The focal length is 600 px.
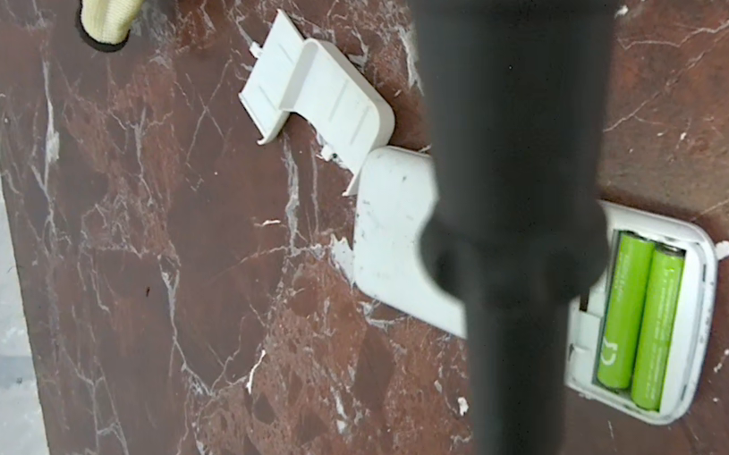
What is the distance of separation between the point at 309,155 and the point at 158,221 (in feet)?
0.46

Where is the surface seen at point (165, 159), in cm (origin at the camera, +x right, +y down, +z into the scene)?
(-10.3, -3.7, 37.3)

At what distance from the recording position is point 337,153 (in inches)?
10.46

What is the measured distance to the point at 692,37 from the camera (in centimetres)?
15.1

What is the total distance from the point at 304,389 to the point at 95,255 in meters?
0.21

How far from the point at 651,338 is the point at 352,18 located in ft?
0.55

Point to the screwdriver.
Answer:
(510, 61)

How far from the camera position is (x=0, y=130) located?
547mm

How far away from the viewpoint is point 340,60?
0.25 meters

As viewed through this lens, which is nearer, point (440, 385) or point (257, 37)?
point (440, 385)

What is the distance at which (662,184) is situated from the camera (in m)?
0.16

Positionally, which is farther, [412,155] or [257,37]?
[257,37]

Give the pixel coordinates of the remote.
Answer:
(398, 229)

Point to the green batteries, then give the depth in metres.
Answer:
[629, 319], 0.162 metres

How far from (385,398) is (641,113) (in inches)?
6.15

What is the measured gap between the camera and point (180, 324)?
382mm

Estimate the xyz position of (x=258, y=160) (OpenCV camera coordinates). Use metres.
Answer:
(-0.046, -0.031, 0.311)

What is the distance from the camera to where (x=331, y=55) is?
0.808 ft

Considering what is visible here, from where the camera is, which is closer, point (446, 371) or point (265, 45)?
point (446, 371)

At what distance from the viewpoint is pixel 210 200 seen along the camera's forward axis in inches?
13.60
